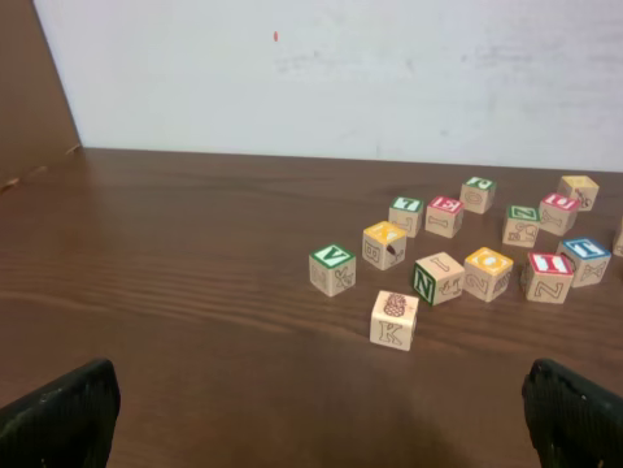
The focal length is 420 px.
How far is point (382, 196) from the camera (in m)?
0.519
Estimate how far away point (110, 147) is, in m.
0.695
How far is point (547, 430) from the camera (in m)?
0.084
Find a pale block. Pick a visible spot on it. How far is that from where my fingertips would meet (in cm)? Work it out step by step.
Where the fingertips would meet: pixel (312, 383), depth ~ 9.5 cm
Pale block: pixel (439, 272), depth ~ 34.2 cm
Forward = object depth - fingertip depth = 34.2 - 9.5 = 24.7 cm
Right of the fingertips ~ 10.0 cm
Down from the fingertips ~ -0.3 cm
Distance = sqrt(forward**2 + right**2 + down**2) = sqrt(24.7**2 + 10.0**2 + (-0.3)**2) = 26.6 cm
